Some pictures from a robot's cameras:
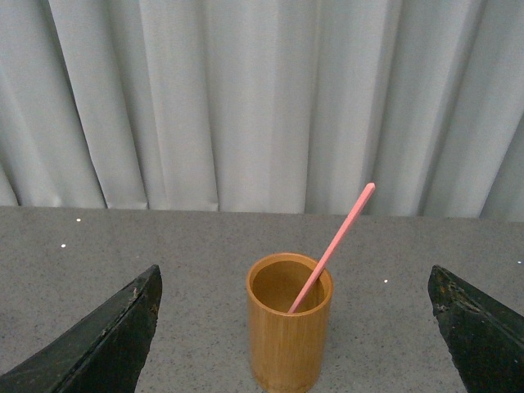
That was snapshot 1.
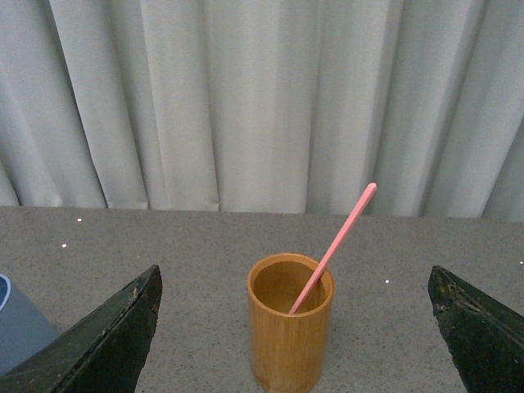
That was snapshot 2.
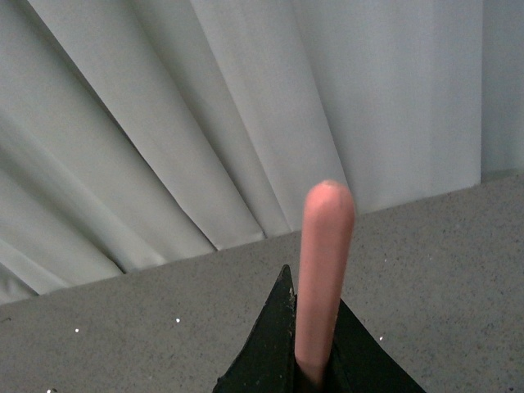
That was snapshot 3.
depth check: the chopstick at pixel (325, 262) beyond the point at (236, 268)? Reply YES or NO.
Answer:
NO.
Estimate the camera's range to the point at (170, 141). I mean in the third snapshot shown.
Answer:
14.3 in.
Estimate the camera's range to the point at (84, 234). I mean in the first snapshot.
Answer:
22.6 in.
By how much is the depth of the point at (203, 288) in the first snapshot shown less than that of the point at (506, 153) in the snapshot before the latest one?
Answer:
3.9 in.
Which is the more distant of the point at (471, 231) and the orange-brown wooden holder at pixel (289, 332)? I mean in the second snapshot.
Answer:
The point at (471, 231).
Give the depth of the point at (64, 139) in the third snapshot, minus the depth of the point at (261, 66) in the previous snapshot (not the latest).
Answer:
-5.2 in.
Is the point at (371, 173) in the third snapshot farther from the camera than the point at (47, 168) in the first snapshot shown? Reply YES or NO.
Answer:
NO.
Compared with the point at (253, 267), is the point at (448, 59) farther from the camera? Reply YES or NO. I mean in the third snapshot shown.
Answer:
NO.
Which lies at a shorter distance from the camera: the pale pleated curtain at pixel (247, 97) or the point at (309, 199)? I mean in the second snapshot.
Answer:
The pale pleated curtain at pixel (247, 97).
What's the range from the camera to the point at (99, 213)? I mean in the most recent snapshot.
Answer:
18.9 in.
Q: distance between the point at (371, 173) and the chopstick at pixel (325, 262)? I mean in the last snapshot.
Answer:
16.1 in.
